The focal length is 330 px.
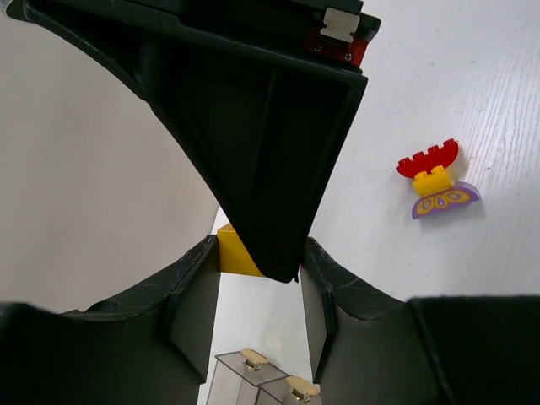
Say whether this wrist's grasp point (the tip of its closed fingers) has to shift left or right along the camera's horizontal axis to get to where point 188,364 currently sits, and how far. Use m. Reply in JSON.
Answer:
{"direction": "left", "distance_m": 0.017}

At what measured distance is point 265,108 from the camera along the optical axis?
9.7 centimetres

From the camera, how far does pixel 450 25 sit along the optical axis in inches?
15.18

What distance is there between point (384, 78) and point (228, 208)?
0.388 meters

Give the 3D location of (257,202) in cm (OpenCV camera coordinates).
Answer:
(-0.5, -0.2, 11.8)

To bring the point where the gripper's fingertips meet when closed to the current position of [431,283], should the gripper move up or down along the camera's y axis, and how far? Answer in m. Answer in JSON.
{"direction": "down", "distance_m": 0.065}

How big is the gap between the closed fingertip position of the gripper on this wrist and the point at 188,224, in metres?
0.427

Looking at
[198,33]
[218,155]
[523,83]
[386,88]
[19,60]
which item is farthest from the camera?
[386,88]

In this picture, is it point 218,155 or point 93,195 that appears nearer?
point 218,155

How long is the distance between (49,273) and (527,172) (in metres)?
0.551

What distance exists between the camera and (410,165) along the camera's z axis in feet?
1.143

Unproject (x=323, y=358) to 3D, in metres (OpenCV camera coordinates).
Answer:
(0.013, 0.038, 0.082)

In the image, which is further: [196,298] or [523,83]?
[523,83]

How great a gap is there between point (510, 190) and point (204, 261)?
1.079 feet

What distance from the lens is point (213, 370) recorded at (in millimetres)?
518

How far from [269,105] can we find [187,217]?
478 mm

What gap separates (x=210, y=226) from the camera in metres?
0.589

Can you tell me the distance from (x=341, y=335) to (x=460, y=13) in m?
0.456

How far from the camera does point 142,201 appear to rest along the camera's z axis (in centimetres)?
48.8

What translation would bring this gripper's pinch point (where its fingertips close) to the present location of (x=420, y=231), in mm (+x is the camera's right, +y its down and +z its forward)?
(170, 11, 214)

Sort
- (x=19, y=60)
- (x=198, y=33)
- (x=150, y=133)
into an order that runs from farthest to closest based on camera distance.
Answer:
(x=150, y=133) > (x=19, y=60) > (x=198, y=33)

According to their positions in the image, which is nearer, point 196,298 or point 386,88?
point 196,298

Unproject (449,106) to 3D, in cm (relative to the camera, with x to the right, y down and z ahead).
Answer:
(20.0, -11.3, 36.9)

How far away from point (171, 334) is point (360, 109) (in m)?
0.424

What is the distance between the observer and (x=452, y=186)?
31.4cm

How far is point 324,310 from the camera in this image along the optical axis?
77mm

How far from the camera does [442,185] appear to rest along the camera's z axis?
1.029 ft
